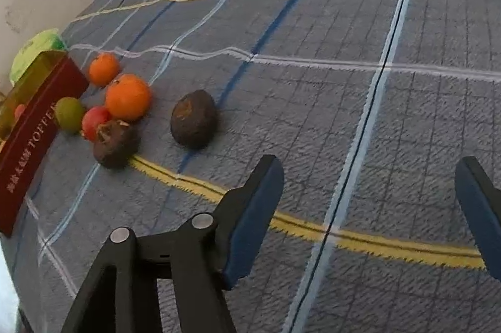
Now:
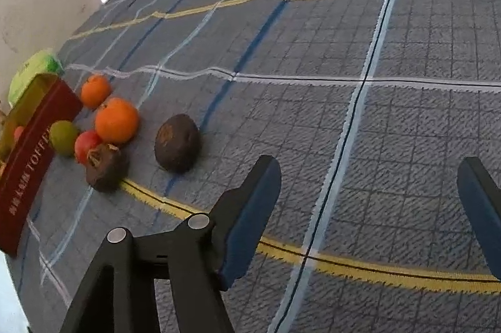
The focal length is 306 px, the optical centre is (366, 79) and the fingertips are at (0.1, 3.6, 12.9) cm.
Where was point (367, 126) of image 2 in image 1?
[387, 108]
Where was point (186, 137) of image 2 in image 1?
[205, 112]
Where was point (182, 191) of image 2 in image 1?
[199, 166]
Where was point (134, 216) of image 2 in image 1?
[144, 193]
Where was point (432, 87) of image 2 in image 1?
[449, 75]
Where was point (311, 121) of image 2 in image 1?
[332, 102]
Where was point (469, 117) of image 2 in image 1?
[485, 104]
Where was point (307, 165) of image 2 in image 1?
[327, 144]
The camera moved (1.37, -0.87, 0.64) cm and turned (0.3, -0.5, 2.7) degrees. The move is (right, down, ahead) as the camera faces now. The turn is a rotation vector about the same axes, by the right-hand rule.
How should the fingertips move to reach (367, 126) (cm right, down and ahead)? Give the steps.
Same point in image 1: (387, 108)
Lens distortion: small
Corrected for the turn = (387, 108) rotated by (-0.3, 0.5, -2.7) degrees = (391, 109)
Shift in x = 391 - 367 = 24 px
Pixels from centre = 391 - 366 = 25 px
Depth = (focal length * move right - pixels from centre * move ahead) / shift = (306 * 1.37 - 25 * 0.64) / 24 = (419.22 - 16) / 24 = 403.22 / 24 = 16.8 cm
Right of the camera = (x - centre x) * depth / focal length = (367 - 366) * 16.8 / 306 = 0.1 cm
Down from the camera = (y - centre y) * depth / focal length = (126 - 79) * 16.8 / 306 = 2.6 cm
From the fingertips = (right, down, depth) - fingertips = (0.1, 2.6, 16.8) - (0.1, 3.6, 12.9) = (0.0, -1.0, 3.9) cm
Is that point where the fingertips would close? no
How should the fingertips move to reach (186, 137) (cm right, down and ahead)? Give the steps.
Same point in image 1: (205, 112)
Lens distortion: too large to triangulate
Depth ≈ 15.6 cm
Right of the camera ≈ -10.6 cm
Down from the camera ≈ 3.4 cm
From the fingertips = (right, down, depth) - fingertips = (-10.6, 3.4, 15.6) - (0.1, 3.6, 12.9) = (-10.7, -0.2, 2.7) cm
Is that point where the fingertips would close? no
